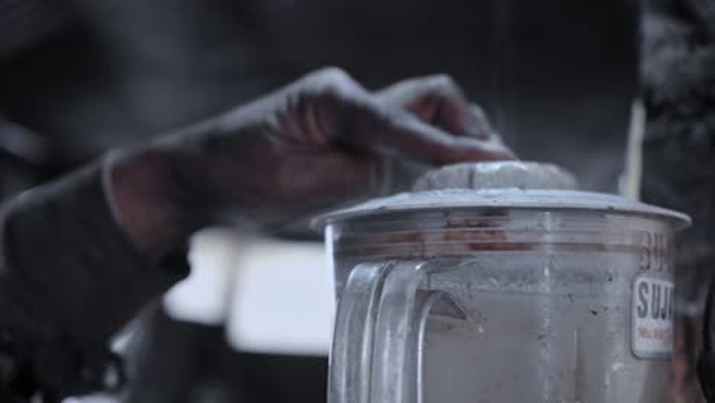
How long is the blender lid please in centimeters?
15.0
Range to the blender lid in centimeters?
53.6
